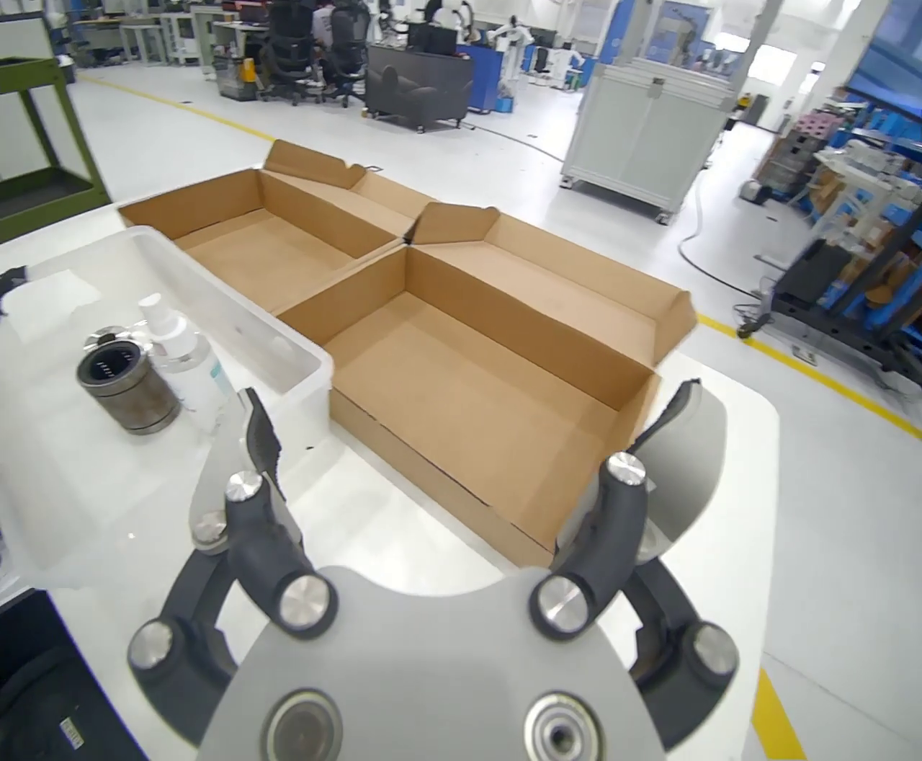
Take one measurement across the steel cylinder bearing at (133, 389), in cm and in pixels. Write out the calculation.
Actual size ≈ 8.4 cm
Opposite edges: (94, 349), (167, 424)
Size in pixels = √((167 - 94)² + (424 - 349)²) = 105 px
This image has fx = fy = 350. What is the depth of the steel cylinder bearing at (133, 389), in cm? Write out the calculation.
Distance = focal length · actual size / size in pixels = 350 · 8.4 / 105 = 28.0 cm
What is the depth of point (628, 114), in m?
2.043
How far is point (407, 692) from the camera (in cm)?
4.7
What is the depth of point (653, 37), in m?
1.926
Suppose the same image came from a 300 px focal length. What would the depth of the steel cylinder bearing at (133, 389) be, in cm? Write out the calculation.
Distance = focal length · actual size / size in pixels = 300 · 8.4 / 105 = 24.0 cm
